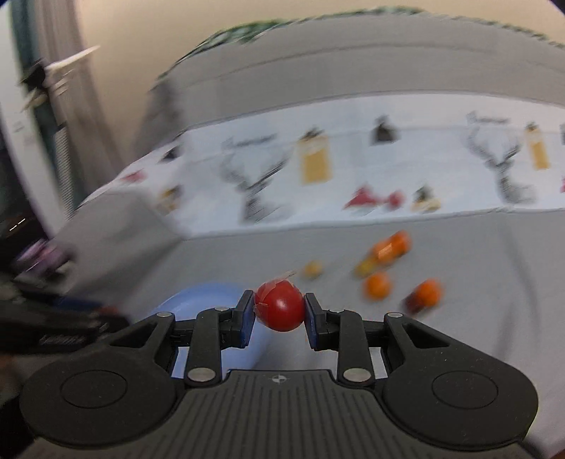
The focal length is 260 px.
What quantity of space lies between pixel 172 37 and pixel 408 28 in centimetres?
76.7

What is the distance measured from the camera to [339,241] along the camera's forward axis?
1.556 ft

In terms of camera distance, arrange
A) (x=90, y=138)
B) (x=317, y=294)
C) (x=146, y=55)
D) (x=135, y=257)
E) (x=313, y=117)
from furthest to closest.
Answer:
1. (x=90, y=138)
2. (x=146, y=55)
3. (x=313, y=117)
4. (x=135, y=257)
5. (x=317, y=294)

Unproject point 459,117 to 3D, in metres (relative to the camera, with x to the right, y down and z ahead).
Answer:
(0.418, -0.280, 0.466)

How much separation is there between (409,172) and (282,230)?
30.8cm

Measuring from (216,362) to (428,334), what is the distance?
0.07 metres

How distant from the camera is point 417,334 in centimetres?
7.8

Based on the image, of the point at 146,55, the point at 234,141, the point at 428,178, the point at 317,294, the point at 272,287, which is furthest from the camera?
the point at 146,55

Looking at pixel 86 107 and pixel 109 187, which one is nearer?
pixel 109 187

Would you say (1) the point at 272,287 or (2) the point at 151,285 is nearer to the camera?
(1) the point at 272,287

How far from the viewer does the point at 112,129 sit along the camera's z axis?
90.5cm

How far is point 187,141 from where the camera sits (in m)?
0.64

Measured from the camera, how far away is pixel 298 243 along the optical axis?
1.635 ft

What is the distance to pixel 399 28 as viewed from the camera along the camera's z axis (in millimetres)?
453

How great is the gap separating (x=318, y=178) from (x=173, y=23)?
78.6cm

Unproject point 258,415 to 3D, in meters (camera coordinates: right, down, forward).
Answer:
(-0.005, 0.036, 0.044)

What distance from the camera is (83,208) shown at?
0.47 m

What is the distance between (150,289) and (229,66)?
56.8cm

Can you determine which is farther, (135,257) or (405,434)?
(135,257)

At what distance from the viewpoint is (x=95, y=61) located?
71.1cm

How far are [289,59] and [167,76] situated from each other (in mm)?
372

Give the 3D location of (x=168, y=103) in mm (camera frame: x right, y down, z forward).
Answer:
(-329, -390, 656)

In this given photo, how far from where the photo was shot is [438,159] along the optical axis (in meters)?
0.49
